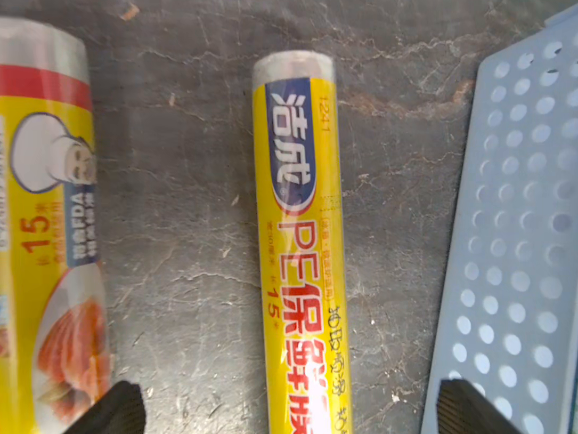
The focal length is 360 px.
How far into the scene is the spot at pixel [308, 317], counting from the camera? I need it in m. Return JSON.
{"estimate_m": 0.157}
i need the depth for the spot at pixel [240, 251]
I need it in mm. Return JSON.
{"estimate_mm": 183}
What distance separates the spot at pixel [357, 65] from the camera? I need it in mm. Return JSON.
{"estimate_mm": 208}
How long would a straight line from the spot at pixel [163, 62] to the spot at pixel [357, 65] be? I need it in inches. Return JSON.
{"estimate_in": 4.3}
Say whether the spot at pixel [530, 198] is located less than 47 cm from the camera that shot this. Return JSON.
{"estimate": true}
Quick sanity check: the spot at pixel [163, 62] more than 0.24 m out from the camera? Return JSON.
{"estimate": false}
